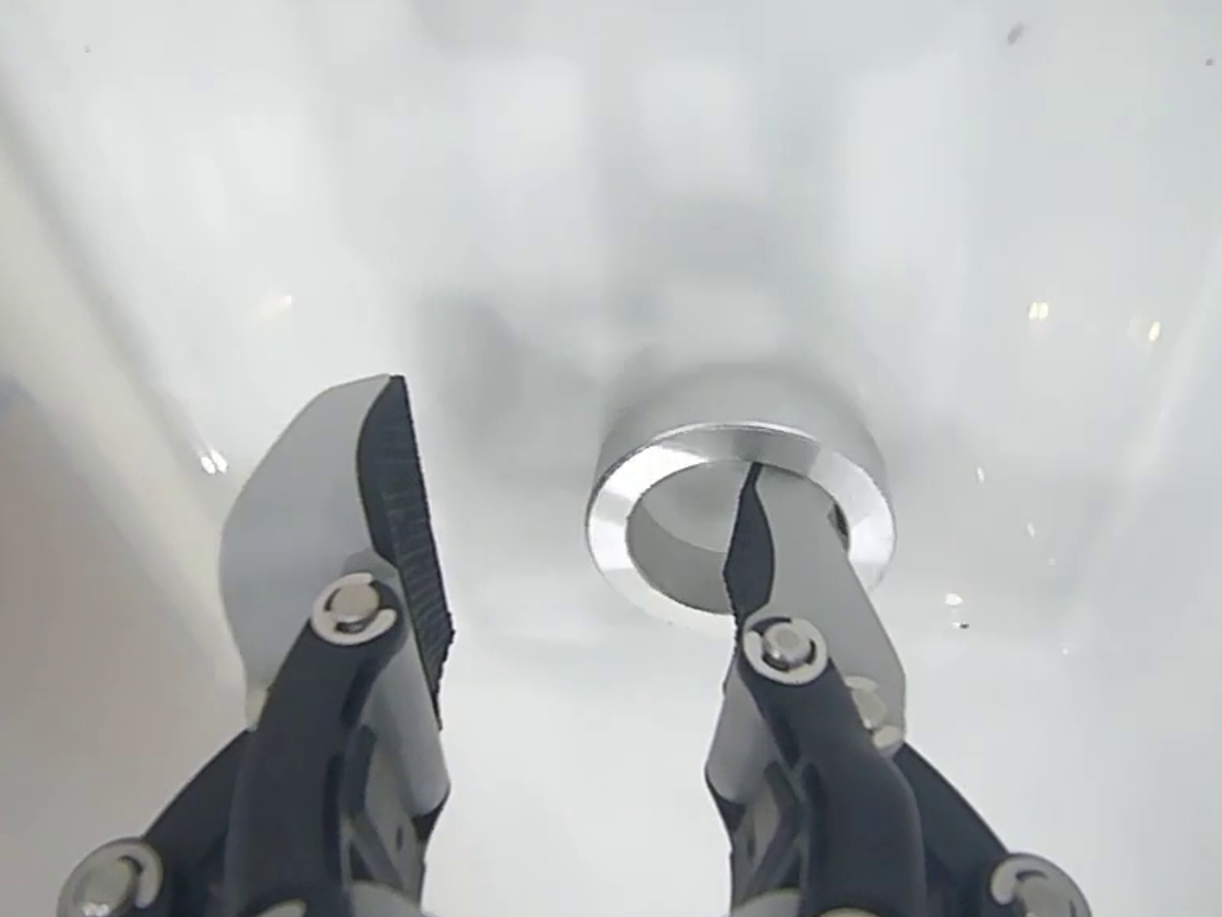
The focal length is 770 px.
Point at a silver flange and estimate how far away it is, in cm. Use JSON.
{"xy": [680, 452], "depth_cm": 12.4}
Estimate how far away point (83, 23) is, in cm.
10.5
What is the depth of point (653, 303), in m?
0.119
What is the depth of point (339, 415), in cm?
10.6
